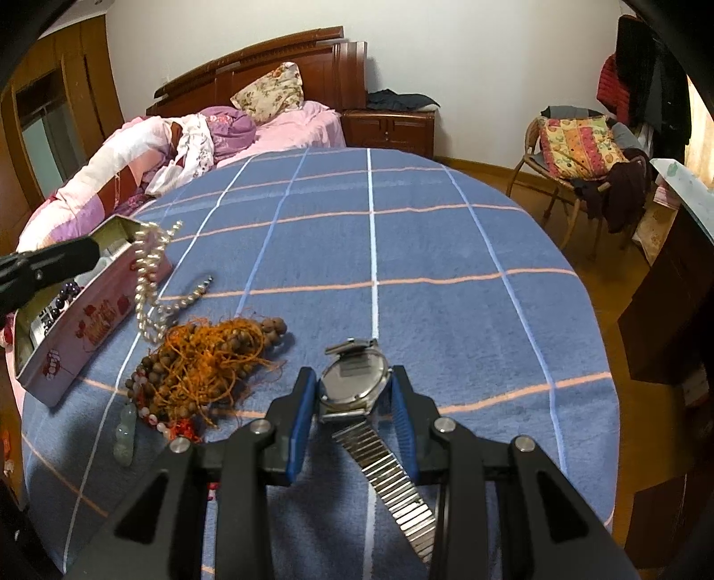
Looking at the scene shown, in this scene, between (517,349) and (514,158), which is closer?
(517,349)

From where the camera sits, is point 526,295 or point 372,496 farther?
point 526,295

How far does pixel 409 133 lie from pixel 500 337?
59.05 inches

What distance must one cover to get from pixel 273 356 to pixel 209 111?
4.517 feet

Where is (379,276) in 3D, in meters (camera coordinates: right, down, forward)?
(0.021, -0.019, 0.182)

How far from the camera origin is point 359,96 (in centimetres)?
126.4

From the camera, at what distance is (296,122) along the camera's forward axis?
1189mm

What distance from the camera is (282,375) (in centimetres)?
14.1

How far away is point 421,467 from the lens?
0.211ft

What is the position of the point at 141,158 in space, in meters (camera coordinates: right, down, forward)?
(-0.737, -0.524, 0.658)

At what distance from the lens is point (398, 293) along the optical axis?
170 millimetres

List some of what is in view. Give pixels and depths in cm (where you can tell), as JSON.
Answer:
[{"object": "open pink tin", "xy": [89, 321]}, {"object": "pale gourd pendant", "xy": [125, 433]}, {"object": "round table", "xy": [446, 268], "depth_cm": 17.9}, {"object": "white pearl necklace", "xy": [150, 272]}, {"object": "steel watch", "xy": [353, 379], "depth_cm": 10.9}]

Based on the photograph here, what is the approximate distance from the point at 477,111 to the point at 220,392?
2022 millimetres

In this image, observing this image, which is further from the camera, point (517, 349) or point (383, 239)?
point (383, 239)

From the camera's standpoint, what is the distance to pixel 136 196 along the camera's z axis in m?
0.73

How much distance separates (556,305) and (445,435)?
0.438 feet

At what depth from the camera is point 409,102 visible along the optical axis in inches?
49.12

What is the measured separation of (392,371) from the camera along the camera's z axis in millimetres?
111
